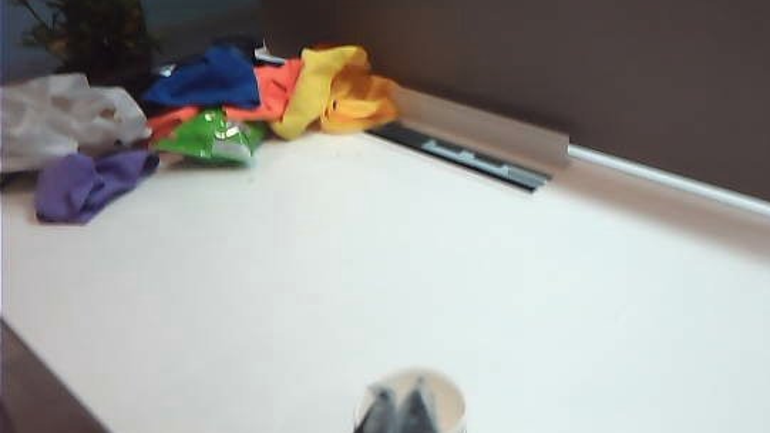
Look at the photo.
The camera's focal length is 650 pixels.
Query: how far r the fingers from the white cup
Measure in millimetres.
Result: 381 millimeters
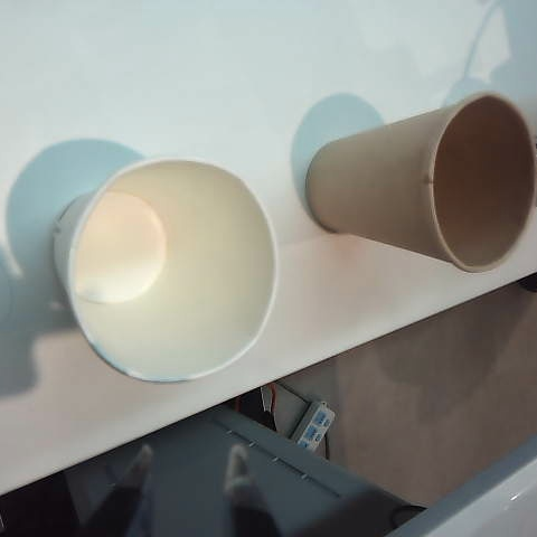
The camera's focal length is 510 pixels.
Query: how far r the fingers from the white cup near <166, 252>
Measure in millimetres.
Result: 166 millimeters
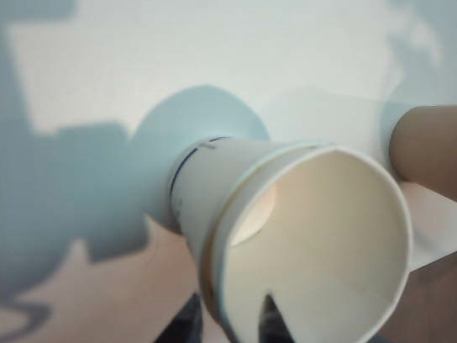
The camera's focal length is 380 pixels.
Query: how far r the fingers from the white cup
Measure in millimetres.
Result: 103 millimeters
